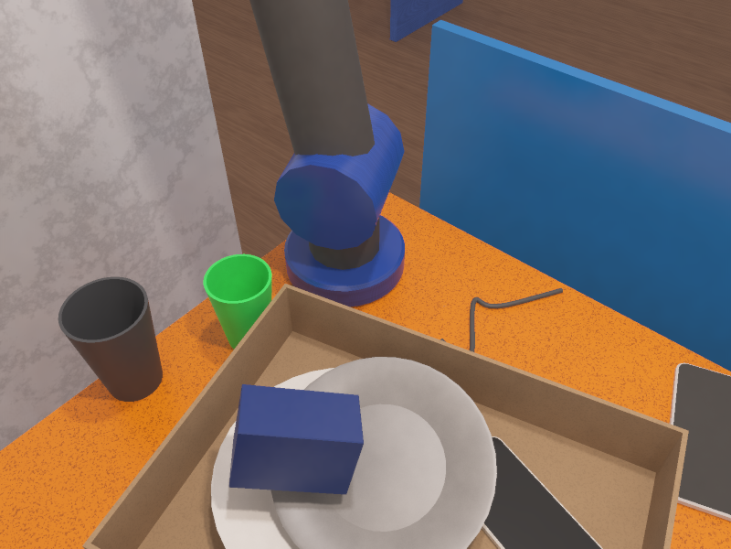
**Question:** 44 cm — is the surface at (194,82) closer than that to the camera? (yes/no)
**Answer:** No

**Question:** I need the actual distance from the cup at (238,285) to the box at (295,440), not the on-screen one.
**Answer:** They're about 25.3 cm apart.

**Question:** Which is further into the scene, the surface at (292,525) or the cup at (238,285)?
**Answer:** The cup at (238,285) is further away.

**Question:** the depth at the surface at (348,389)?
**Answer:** Maybe 60.1 cm.

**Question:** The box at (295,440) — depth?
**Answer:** 49.4 cm or so.

